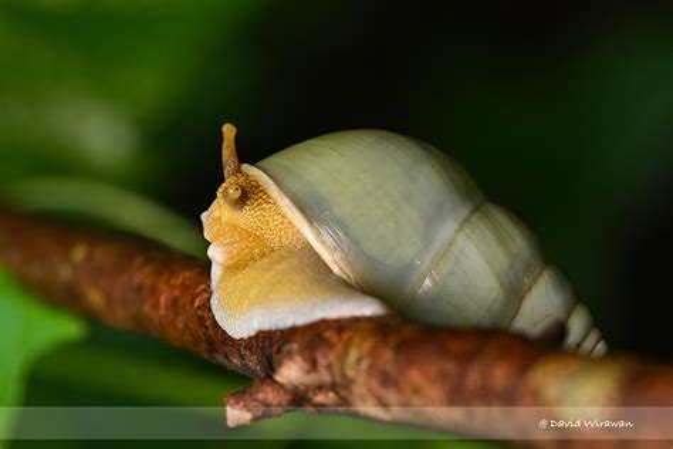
Prompt: For the snail shell at <419, 237> and point <616, 382>, which is farther from the camera?
Response: snail shell at <419, 237>

Prompt: Pick the nearer of point <12, 317> and point <162, 318>.
Response: point <162, 318>

Prompt: Find out if point <341, 179> is farther than 10 centimeters from the camera
Response: yes

Prompt: What's the length of the vector from point <616, 382> to the snail shell at <419, 237> (centimeters)? Digits only.
Response: 4.4

Prompt: Point <12, 317> and point <341, 179>: distance (centimeters)? Digits only.
Response: 4.9

